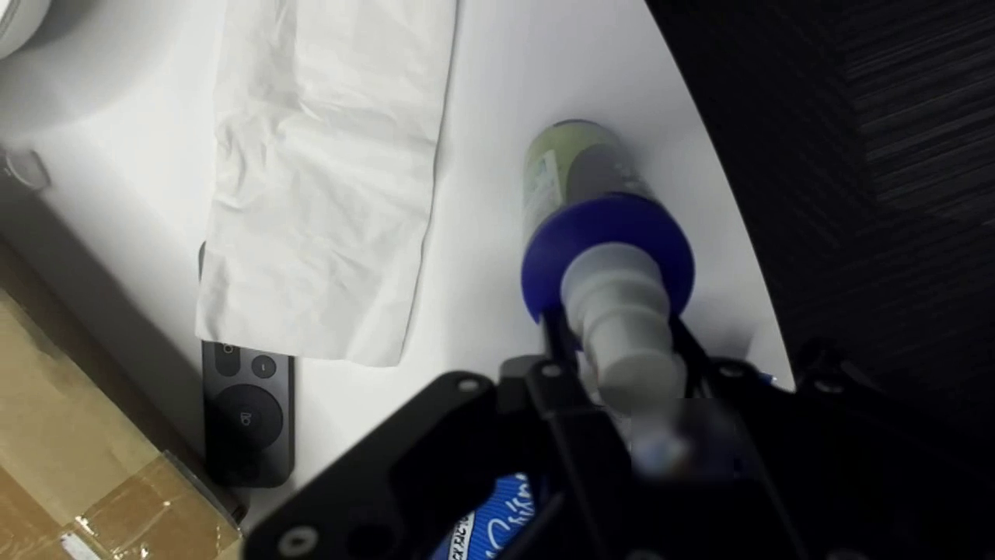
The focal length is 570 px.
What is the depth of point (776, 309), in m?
1.062
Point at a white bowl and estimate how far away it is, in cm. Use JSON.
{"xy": [26, 24], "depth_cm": 24.5}
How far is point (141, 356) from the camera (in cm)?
30.7
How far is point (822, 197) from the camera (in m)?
1.024
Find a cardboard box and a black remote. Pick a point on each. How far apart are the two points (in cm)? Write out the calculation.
Cardboard box: pixel (105, 500), depth ≈ 24.9 cm
Black remote: pixel (246, 374), depth ≈ 30.6 cm
Offset in the image plane ≈ 5.8 cm
Depth offset = 30.6 - 24.9 = 5.7 cm
Distance = √(offset in the image plane² + depth offset²) = √(5.8² + 5.7²) = 8.1 cm
